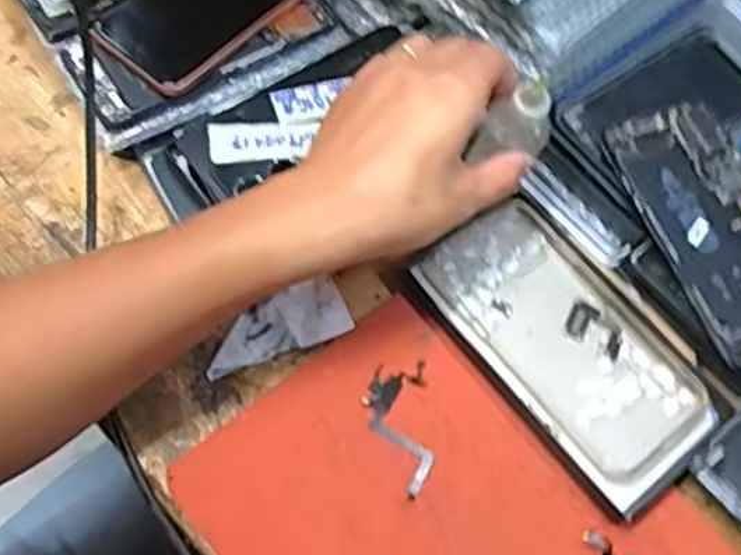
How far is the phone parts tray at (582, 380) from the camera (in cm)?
46.0
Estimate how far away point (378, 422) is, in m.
0.43
